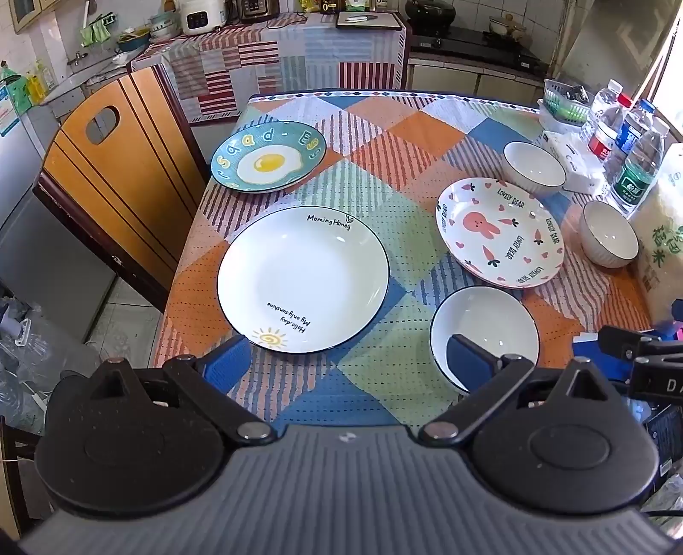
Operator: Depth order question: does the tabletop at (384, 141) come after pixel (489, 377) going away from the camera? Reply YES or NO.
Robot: YES
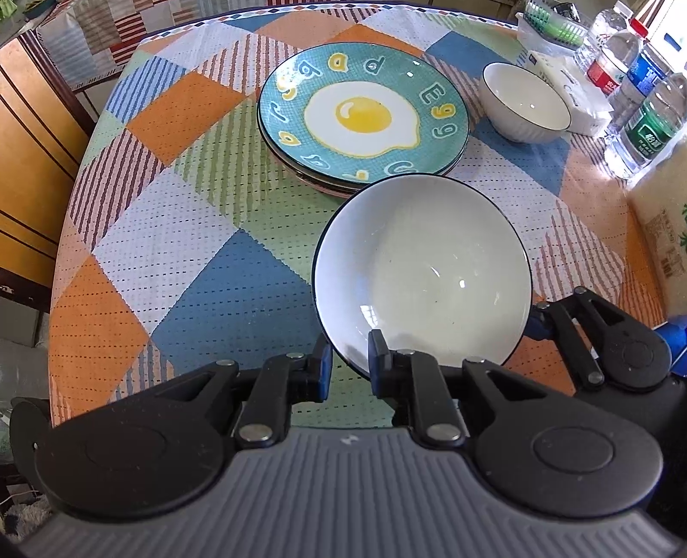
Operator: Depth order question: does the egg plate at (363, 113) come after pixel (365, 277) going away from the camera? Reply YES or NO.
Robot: YES
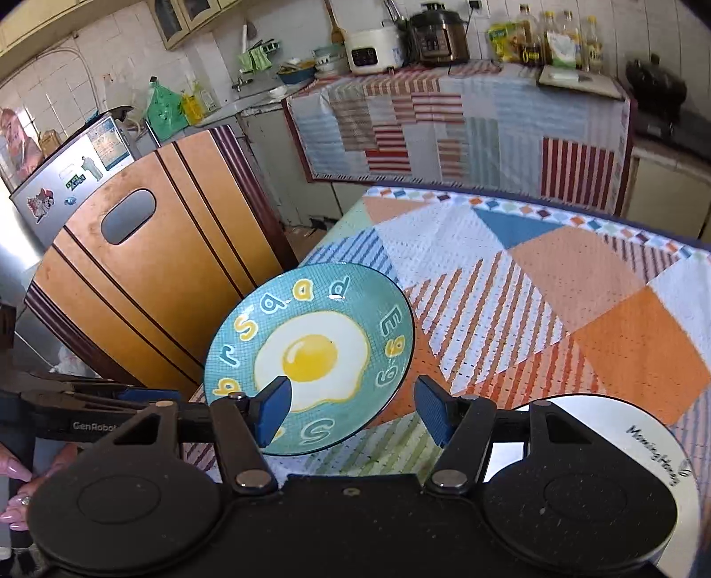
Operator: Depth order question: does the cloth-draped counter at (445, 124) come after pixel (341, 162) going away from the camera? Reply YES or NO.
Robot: NO
